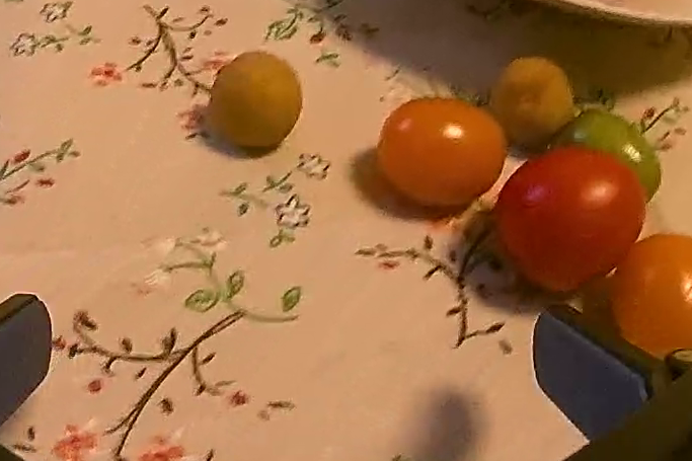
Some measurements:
depth at the green fruit seen at (599, 128): 8.1 inches.
object width the small beige round fruit seen at (255, 100): 1.0 inches.
3D distance between the green fruit seen at (599, 128) and the red tomato seen at (570, 210): 1.7 inches.
foreground pick, the red tomato seen at (570, 210) vs the small beige round fruit seen at (255, 100): The red tomato.
